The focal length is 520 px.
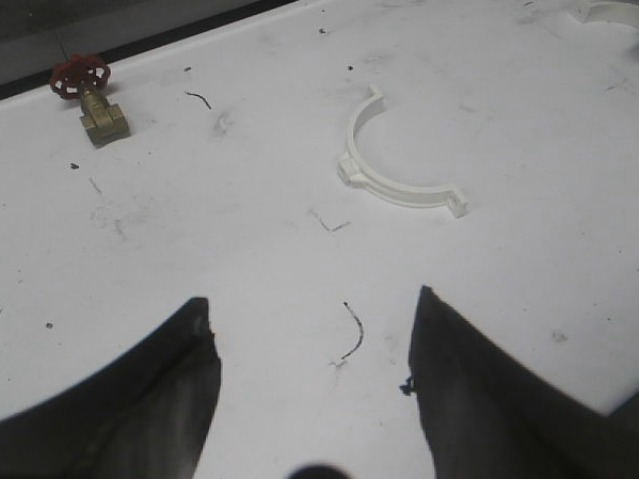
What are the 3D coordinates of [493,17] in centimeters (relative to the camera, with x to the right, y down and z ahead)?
(19.0, -24.2, 56.5)

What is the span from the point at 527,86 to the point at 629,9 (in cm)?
16.7

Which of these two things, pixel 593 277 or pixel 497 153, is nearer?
pixel 593 277

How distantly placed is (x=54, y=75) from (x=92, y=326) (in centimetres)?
22.5

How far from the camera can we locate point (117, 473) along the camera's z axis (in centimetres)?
7.0

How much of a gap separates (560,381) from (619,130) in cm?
25.5

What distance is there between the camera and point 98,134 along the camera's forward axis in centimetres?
44.4

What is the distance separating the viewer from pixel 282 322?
14.56 inches

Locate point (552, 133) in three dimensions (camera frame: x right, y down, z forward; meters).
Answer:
(0.210, -0.095, 0.470)

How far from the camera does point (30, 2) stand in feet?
1.418

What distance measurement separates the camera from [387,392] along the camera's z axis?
34.5cm

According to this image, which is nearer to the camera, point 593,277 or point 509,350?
point 509,350

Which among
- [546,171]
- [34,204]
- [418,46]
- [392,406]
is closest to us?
[392,406]

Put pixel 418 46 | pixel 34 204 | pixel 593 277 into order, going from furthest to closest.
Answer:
1. pixel 418 46
2. pixel 34 204
3. pixel 593 277

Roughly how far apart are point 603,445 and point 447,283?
1.071 feet

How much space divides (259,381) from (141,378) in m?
0.275

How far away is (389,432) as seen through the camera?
331 mm

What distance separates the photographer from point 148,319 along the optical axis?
370mm

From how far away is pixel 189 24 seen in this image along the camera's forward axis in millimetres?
537

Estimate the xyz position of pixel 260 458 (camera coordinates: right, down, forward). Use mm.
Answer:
(-35, 131, 323)

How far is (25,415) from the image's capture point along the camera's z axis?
7.1cm

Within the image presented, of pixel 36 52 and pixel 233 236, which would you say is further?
pixel 36 52

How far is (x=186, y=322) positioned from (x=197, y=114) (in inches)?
15.86
